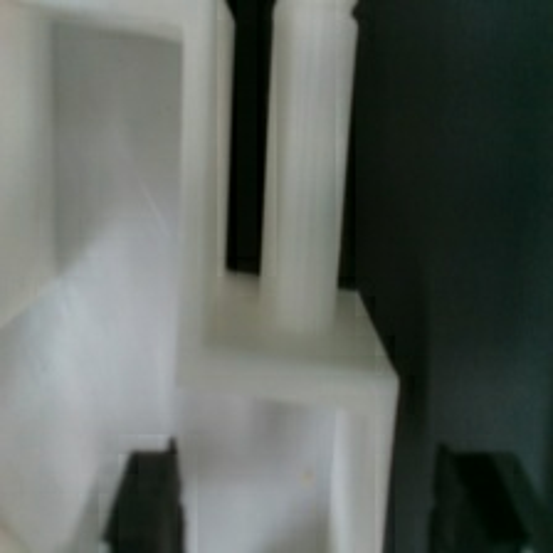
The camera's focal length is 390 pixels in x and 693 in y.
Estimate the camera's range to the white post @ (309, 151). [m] 0.067
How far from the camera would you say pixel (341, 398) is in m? 0.061
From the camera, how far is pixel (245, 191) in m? 0.086
